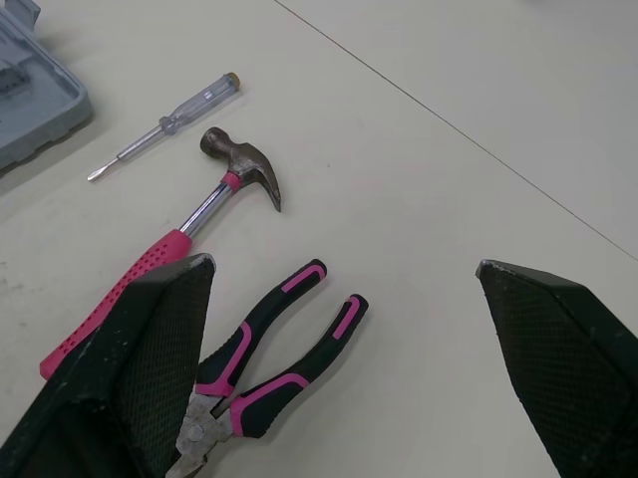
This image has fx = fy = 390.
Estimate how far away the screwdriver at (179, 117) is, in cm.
28.0
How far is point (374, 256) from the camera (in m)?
0.257
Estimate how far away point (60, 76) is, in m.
0.276
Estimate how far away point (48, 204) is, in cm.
25.6
